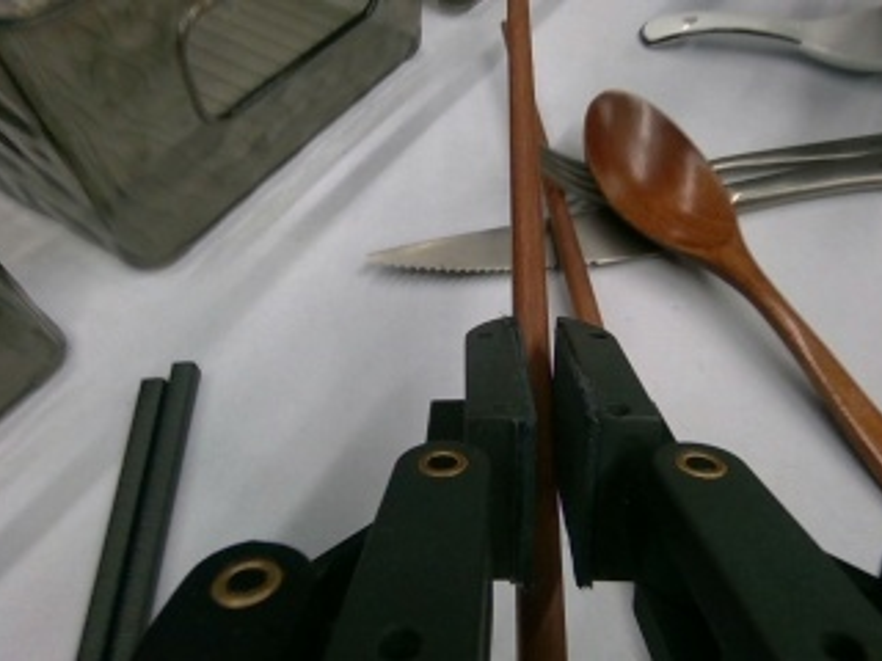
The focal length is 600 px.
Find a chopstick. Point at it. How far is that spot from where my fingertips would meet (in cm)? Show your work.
Where the fingertips would meet: pixel (533, 369), depth ≈ 11.4 cm
Chopstick: pixel (130, 549), depth ≈ 13.4 cm
Forward = object depth - fingertip depth = 13.4 - 11.4 = 2.0 cm
Right of the fingertips ≈ -8.9 cm
Down from the fingertips ≈ 4.2 cm
Distance = √(forward² + right² + down²) = √(2.0² + (-8.9)² + 4.2²) = 10.0 cm
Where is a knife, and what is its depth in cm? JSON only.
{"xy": [467, 254], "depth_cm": 18.4}
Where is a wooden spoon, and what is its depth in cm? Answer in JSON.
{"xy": [665, 194], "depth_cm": 19.1}
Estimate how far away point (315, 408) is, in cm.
15.9
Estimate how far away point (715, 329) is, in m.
0.185
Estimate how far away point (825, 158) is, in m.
0.227
